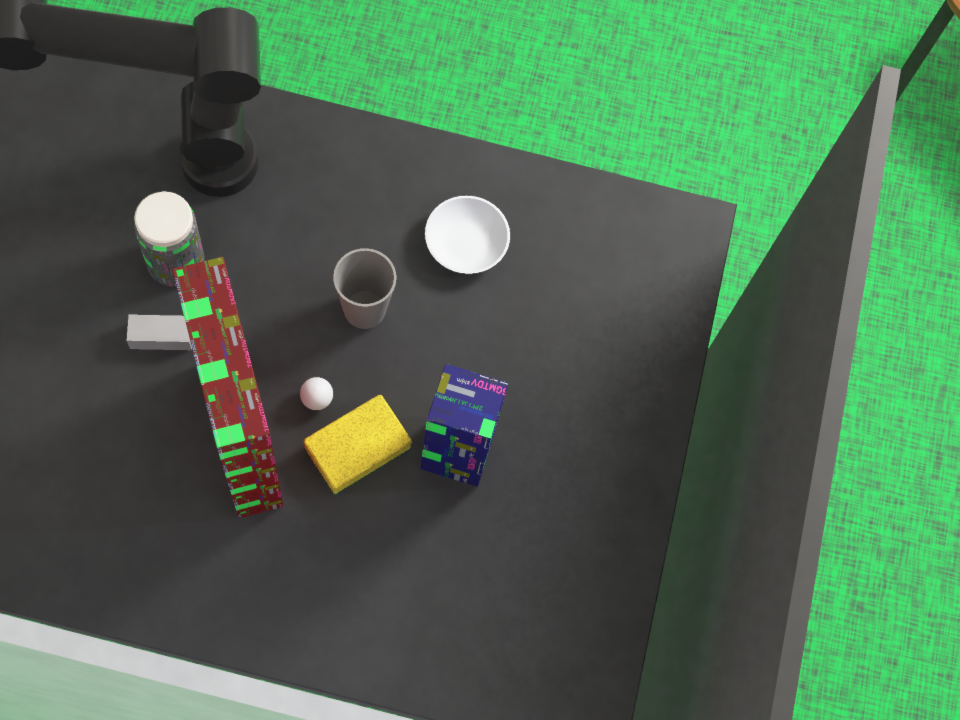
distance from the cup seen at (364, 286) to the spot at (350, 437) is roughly 0.20 meters
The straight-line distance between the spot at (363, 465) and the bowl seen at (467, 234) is 0.34 meters.
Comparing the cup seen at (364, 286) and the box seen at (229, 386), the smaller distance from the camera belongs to the box.
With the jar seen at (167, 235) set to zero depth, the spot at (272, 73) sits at 1.31 meters.
